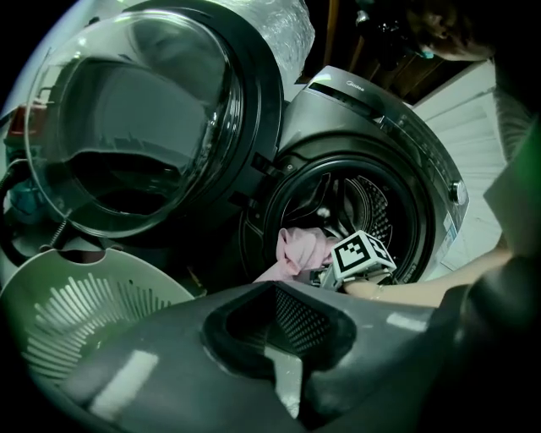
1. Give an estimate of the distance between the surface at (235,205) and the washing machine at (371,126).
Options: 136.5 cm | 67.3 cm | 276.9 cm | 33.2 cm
33.2 cm
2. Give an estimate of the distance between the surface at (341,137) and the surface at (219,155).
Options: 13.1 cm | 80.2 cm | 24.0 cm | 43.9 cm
24.0 cm
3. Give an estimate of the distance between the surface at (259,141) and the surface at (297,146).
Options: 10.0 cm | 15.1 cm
10.0 cm
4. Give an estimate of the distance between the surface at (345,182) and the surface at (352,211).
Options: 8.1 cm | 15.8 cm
15.8 cm
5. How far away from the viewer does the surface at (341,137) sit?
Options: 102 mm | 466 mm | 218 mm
218 mm
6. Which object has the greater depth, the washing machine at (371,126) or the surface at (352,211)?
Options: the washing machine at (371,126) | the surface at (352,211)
the surface at (352,211)
